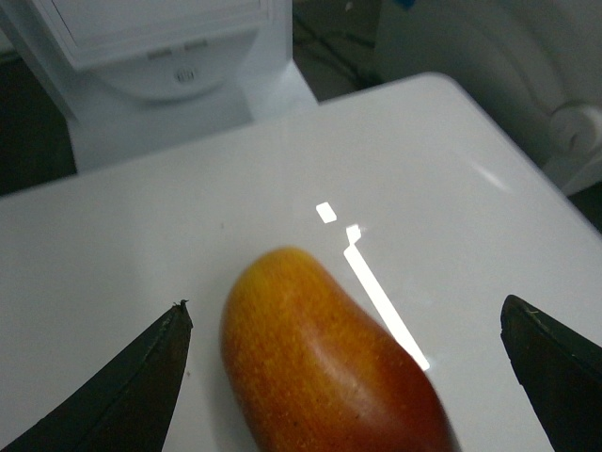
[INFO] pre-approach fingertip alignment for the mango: 0.5 centimeters to the left, then 2.9 centimeters down
